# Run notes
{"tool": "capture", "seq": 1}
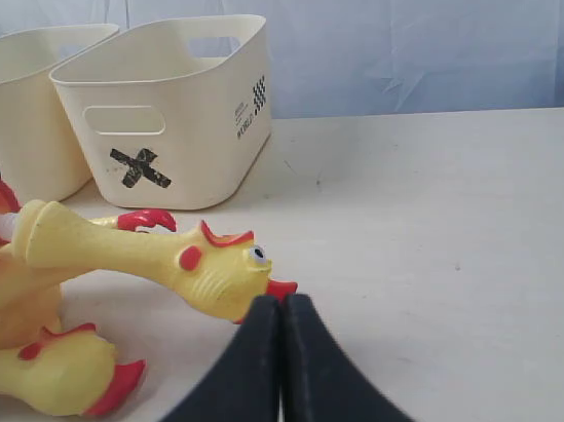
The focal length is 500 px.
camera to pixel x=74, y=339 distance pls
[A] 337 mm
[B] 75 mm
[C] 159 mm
A
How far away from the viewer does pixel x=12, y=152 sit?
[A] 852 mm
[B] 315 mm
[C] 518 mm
C
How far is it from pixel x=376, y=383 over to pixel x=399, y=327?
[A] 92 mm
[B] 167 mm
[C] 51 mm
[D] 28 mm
C
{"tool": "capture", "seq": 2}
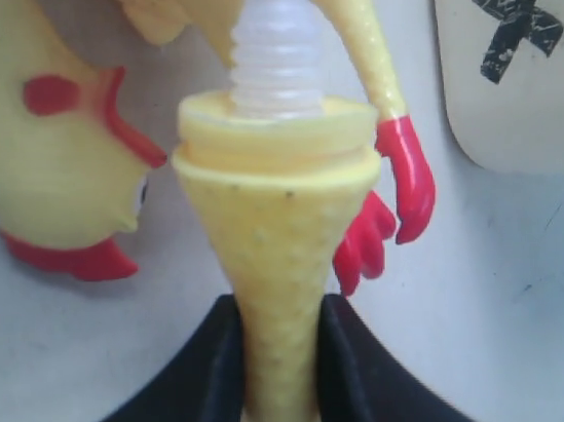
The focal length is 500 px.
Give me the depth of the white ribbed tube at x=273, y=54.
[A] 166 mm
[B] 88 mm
B
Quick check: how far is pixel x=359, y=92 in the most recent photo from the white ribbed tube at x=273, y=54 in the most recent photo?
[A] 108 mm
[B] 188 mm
B
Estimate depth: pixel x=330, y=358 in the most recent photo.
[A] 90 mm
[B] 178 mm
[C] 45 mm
A
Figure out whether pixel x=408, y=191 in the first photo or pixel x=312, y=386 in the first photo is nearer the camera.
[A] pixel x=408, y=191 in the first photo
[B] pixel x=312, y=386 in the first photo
B
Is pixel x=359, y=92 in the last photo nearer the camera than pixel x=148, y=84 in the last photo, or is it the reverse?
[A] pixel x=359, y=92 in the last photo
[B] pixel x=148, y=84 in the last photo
B
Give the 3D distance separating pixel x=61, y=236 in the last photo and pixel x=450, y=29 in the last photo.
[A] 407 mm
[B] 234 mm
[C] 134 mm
B
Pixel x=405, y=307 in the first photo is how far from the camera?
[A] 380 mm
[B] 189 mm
A
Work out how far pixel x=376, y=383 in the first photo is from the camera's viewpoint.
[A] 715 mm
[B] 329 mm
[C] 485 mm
B
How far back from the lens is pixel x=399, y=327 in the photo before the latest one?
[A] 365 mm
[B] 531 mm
A
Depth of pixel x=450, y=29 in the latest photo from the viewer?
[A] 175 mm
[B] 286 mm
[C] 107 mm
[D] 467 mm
B
